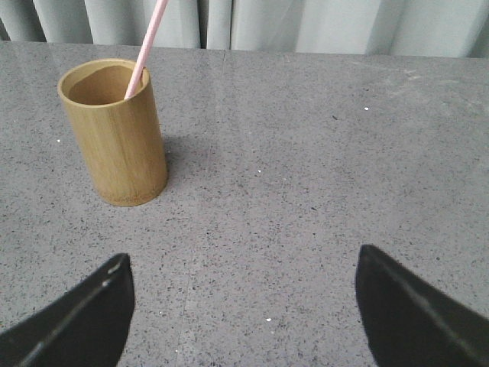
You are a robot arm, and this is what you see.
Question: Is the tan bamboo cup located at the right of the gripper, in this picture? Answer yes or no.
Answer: no

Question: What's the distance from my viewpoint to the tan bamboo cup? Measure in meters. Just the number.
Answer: 0.329

